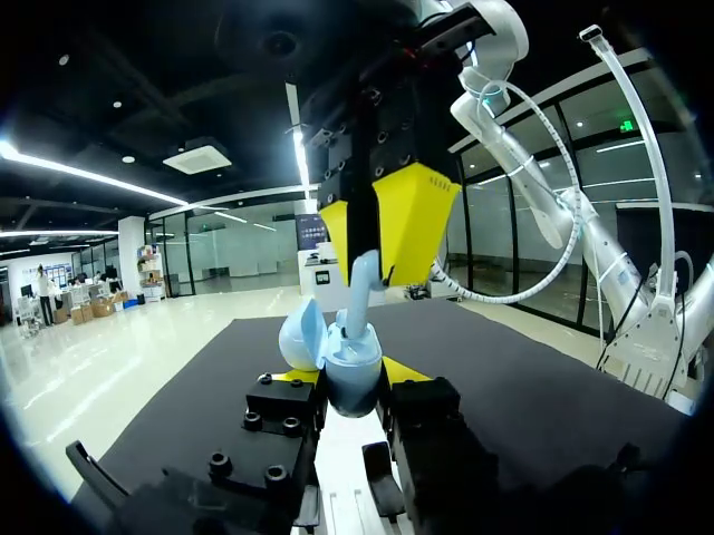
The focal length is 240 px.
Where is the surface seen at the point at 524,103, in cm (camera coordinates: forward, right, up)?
(149.5, 170.7, 174.7)

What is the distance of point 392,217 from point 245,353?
1.624ft

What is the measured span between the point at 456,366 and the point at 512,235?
2.897 meters

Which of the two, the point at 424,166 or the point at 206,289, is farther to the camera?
the point at 206,289

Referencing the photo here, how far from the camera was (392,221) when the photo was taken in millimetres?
71

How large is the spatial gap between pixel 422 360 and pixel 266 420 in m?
0.351

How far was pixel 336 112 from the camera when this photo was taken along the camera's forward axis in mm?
99

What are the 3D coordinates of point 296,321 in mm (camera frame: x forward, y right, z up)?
(91, -26, -20)

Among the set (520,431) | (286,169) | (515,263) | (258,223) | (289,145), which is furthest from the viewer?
(258,223)

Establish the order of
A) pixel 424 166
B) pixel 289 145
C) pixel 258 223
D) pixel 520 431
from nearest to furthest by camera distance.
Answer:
pixel 424 166 < pixel 520 431 < pixel 289 145 < pixel 258 223

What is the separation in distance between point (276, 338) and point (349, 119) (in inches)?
21.10

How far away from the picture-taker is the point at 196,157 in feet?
7.932

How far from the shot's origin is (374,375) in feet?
0.290

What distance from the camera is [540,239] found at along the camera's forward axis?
82.93 inches

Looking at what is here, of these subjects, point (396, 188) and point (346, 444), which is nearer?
point (396, 188)

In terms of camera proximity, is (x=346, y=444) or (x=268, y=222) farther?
(x=268, y=222)

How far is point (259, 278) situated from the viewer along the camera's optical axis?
4541 millimetres

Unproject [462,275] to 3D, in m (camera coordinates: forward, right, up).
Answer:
(3.600, 1.672, -0.073)

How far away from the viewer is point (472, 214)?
10.674 ft

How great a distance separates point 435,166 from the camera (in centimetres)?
6.4

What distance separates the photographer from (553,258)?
194.7cm

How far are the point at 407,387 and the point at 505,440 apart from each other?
193mm

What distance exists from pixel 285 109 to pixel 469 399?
9.902ft
